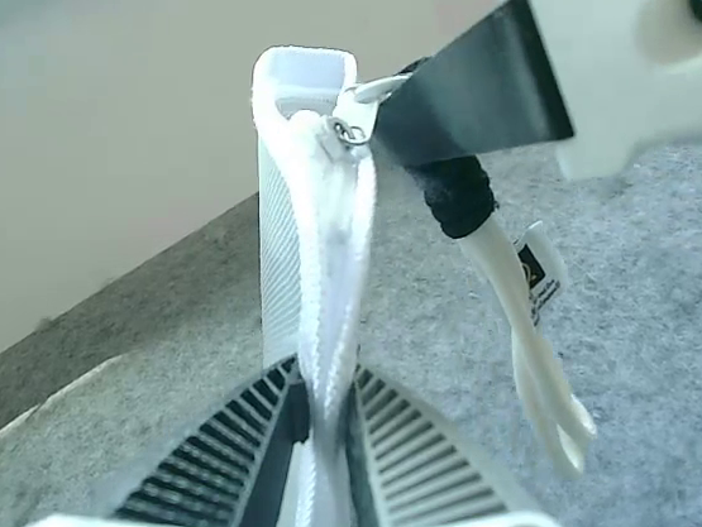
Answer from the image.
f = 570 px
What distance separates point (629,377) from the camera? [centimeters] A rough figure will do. 28 cm
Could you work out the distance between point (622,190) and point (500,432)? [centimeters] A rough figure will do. 19 cm
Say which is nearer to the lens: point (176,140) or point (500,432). Point (500,432)
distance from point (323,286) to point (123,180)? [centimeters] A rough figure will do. 37 cm
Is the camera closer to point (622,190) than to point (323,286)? No
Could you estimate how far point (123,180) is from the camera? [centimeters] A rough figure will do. 45 cm
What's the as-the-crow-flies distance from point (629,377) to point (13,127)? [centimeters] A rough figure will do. 41 cm
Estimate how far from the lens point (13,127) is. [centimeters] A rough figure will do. 39 cm
